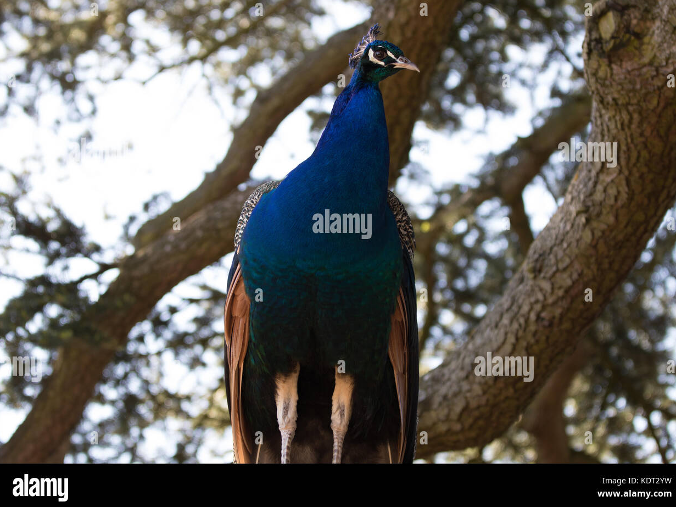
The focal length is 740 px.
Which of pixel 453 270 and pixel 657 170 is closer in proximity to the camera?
pixel 657 170

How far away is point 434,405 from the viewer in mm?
5396

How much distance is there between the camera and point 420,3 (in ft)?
18.1

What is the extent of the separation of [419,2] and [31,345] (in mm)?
4027

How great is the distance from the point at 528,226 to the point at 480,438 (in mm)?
2907

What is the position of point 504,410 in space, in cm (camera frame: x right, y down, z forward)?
(120, 113, 533)

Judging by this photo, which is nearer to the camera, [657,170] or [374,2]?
[657,170]

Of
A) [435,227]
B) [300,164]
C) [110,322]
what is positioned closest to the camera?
[300,164]

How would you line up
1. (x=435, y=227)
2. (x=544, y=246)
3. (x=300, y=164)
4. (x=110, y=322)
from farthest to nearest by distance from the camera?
(x=435, y=227) → (x=110, y=322) → (x=544, y=246) → (x=300, y=164)

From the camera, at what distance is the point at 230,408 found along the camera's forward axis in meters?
4.39

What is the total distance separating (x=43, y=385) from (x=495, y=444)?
5.50 m

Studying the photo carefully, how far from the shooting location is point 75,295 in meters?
6.03

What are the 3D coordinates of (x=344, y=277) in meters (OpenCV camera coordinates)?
(0.03, 0.12, 3.82)

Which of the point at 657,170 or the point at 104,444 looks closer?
the point at 657,170

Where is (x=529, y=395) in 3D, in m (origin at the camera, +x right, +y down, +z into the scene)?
(1.36, 1.00, 5.24)

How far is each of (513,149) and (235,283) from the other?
4.33 metres

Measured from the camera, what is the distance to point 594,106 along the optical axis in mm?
4659

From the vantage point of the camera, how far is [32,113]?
24.4 feet

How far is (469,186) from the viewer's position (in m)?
7.51

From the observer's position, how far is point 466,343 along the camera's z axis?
17.9ft

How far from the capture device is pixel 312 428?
4436 millimetres

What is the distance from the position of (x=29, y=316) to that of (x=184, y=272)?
1.24m

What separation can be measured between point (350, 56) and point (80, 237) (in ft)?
10.2
